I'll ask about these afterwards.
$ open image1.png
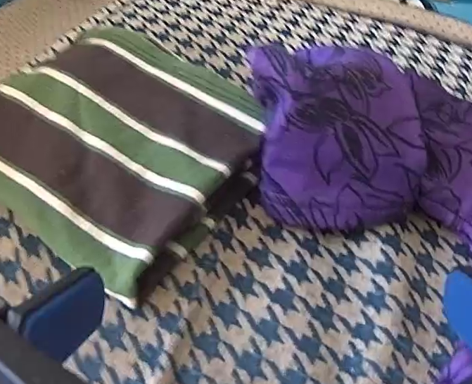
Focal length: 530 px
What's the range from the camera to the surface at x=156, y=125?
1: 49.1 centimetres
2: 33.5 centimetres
2
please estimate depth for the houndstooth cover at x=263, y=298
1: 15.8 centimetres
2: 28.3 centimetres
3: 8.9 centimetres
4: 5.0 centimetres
2
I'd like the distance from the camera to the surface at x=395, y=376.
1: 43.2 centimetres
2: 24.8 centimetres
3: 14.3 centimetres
2
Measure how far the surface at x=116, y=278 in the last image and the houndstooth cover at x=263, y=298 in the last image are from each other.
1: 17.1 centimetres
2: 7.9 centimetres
2
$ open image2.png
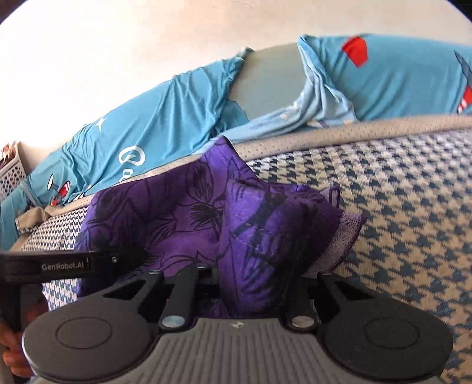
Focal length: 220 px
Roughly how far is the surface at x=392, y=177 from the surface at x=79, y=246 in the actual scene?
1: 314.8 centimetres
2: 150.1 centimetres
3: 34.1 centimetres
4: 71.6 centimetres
3
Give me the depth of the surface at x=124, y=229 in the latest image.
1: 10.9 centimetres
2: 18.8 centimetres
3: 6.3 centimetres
2
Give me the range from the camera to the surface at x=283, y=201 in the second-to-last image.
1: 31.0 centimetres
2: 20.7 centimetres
1
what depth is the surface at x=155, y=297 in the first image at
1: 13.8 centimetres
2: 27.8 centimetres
2
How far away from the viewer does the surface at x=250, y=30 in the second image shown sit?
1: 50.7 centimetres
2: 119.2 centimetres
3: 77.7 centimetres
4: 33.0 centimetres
4
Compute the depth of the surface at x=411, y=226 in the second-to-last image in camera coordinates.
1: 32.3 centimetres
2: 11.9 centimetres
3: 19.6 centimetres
1
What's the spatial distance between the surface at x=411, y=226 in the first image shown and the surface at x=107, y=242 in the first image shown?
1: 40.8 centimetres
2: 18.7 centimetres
2
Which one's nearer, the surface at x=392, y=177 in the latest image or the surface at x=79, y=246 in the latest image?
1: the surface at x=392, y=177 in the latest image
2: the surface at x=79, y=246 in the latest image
2
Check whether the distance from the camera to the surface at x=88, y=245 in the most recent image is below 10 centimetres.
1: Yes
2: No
2
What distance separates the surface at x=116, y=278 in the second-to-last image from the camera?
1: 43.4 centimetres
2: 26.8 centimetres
2
